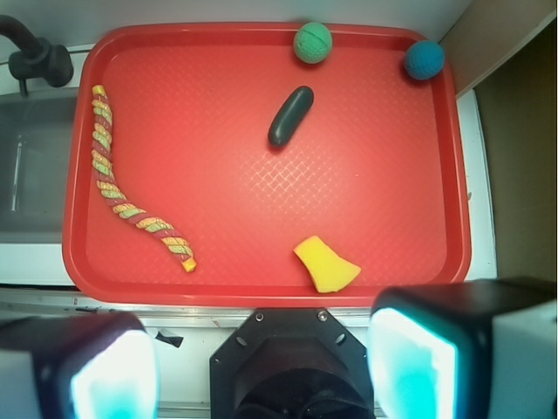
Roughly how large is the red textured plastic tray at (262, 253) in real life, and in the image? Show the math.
Real size ~ 40.0 cm
Edges: (70, 164), (462, 164)
Size in pixels = 462 - 70 = 392 px
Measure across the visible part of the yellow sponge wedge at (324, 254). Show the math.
Real size ~ 5.4 cm
Edges: (313, 235), (343, 287)
Size in pixels = sqrt((343 - 313)**2 + (287 - 235)**2) = 60 px
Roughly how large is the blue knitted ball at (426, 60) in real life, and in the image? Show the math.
Real size ~ 3.9 cm
Edges: (404, 60), (444, 60)
Size in pixels = 444 - 404 = 40 px
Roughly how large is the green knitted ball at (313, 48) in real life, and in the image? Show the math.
Real size ~ 4.1 cm
Edges: (313, 22), (313, 64)
Size in pixels = 64 - 22 = 42 px
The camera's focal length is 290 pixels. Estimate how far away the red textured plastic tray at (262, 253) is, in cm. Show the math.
Depth = focal length * real size / size in pixels = 290 * 40.0 / 392 = 29.6 cm
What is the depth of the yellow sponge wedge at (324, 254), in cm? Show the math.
Depth = focal length * real size / size in pixels = 290 * 5.4 / 60 = 26.1 cm
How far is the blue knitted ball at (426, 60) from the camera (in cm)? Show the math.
Depth = focal length * real size / size in pixels = 290 * 3.9 / 40 = 28.3 cm
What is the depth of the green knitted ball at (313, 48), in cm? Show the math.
Depth = focal length * real size / size in pixels = 290 * 4.1 / 42 = 28.3 cm
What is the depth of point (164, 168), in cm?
29.3
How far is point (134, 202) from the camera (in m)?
0.29
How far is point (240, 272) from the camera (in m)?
0.28
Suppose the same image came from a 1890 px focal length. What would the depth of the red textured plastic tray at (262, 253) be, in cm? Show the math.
Depth = focal length * real size / size in pixels = 1890 * 40.0 / 392 = 192.9 cm
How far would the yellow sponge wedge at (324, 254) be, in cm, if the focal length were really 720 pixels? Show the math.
Depth = focal length * real size / size in pixels = 720 * 5.4 / 60 = 64.8 cm
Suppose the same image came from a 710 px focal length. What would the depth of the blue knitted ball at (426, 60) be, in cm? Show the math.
Depth = focal length * real size / size in pixels = 710 * 3.9 / 40 = 69.2 cm
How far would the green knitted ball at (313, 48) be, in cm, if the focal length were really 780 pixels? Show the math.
Depth = focal length * real size / size in pixels = 780 * 4.1 / 42 = 76.1 cm
